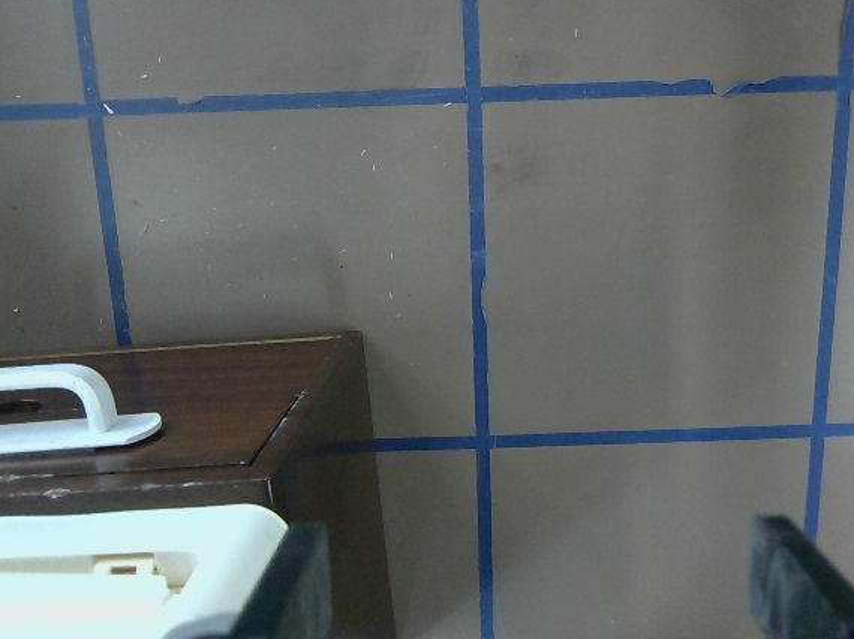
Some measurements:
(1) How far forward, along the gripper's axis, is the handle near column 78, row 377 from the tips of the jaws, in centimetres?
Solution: 17.7 centimetres.
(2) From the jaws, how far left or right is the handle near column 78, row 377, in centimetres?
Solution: Left: 21.1 centimetres.
